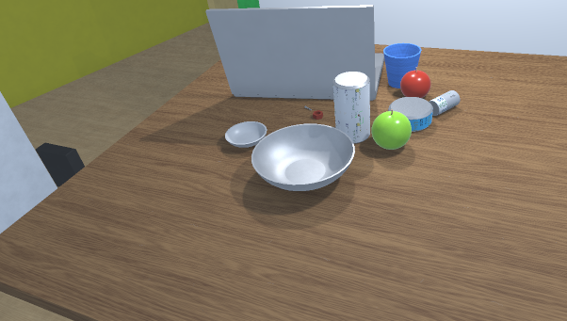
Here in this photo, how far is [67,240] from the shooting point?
712 mm

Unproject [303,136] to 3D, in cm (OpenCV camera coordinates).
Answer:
(3.9, -4.6, 81.9)

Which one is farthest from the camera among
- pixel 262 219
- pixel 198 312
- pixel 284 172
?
pixel 284 172

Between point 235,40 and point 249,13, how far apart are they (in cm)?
7.3

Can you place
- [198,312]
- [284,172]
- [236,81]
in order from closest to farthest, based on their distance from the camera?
[198,312] → [284,172] → [236,81]

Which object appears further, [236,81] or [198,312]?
[236,81]

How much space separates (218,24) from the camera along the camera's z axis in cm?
91.0

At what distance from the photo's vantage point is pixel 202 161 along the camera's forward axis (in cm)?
84.4

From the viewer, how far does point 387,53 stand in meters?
0.980

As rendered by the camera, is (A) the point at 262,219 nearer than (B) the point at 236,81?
Yes

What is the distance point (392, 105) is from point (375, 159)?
0.139 metres

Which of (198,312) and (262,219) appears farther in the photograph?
(262,219)

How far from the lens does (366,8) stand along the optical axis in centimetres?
80.0

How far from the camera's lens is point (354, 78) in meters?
0.776

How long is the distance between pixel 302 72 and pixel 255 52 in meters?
0.108

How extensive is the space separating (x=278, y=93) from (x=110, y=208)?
1.449 feet

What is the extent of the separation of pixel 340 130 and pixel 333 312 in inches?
13.79

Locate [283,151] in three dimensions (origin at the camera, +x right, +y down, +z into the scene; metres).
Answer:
(0.001, -0.018, 0.810)

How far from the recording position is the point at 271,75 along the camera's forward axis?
970 mm

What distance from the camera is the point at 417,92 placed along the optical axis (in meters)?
0.897

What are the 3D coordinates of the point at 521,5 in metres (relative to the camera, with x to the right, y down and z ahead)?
(0.602, -0.394, 1.080)

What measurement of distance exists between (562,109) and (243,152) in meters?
0.633

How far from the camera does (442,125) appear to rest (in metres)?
0.837
